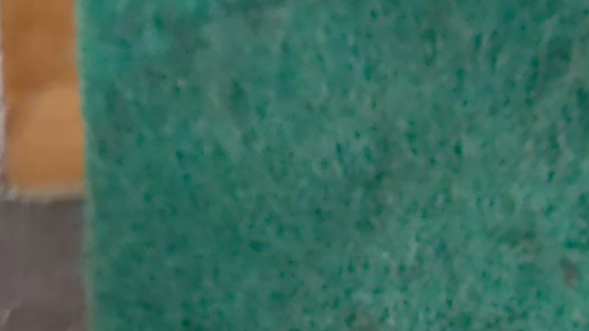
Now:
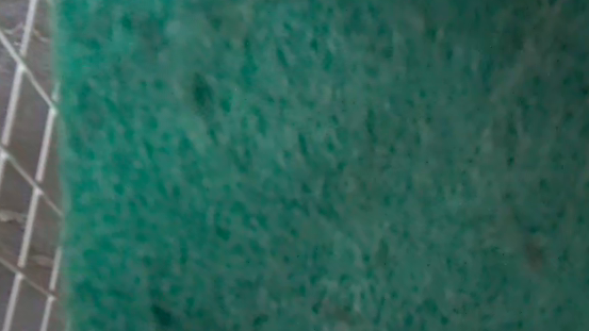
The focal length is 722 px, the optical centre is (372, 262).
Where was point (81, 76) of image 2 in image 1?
moved
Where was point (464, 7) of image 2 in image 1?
moved
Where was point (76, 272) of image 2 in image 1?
moved
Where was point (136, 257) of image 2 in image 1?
moved
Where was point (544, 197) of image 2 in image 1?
moved
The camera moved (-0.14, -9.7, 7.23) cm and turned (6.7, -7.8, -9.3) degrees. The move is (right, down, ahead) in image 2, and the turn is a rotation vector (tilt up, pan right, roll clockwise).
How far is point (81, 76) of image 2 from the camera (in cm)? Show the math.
Same point in image 1: it moved, so can't triangulate
Estimated depth ~ 7.0 cm
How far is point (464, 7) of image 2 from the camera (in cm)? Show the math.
Same point in image 1: it moved, so can't triangulate
Estimated depth ~ 7.3 cm
